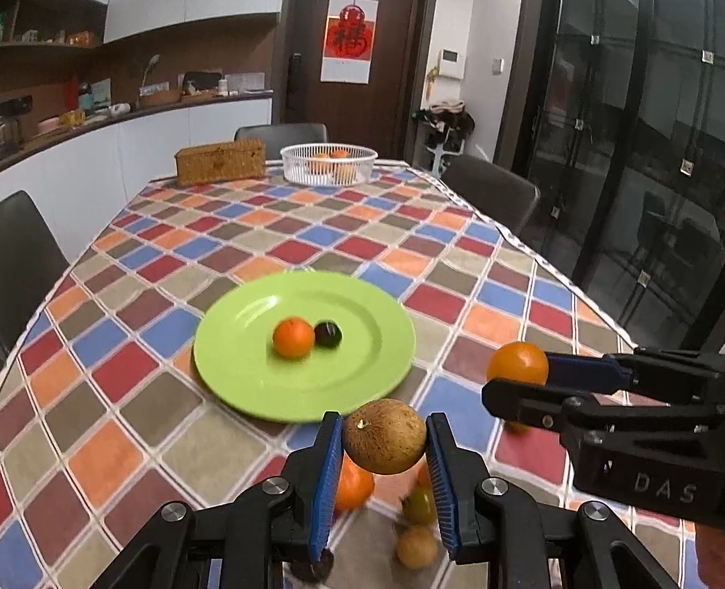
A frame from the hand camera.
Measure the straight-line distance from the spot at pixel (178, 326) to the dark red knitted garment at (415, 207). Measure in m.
not in this picture
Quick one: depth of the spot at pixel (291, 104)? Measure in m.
2.053 m
